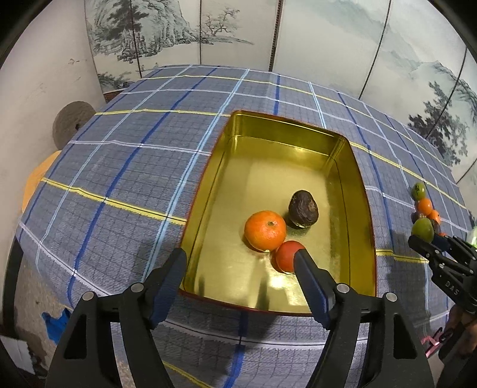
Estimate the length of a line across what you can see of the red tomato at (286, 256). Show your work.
Actual size ≈ 3.0 cm
Endpoints: (281, 270), (294, 240)
Apparent size = √((294 - 281)² + (270 - 240)²) = 33 px
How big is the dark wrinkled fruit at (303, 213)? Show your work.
Actual size ≈ 3.9 cm
Endpoints: (302, 190), (304, 227)
Apparent size = √((304 - 302)² + (227 - 190)²) = 37 px
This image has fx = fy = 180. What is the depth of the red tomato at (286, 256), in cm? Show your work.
Depth = focal length × actual size / apparent size = 180 × 3.0 / 33 = 16.4 cm
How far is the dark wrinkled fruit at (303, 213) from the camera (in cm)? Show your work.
Depth = focal length × actual size / apparent size = 180 × 3.9 / 37 = 19.0 cm
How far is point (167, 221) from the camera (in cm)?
19.5
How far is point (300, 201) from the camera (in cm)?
18.2
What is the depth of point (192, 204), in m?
0.151
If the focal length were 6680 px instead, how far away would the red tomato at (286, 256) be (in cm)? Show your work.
Depth = focal length × actual size / apparent size = 6680 × 3.0 / 33 = 607.3 cm
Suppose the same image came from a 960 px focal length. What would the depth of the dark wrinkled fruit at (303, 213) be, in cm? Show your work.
Depth = focal length × actual size / apparent size = 960 × 3.9 / 37 = 101.2 cm
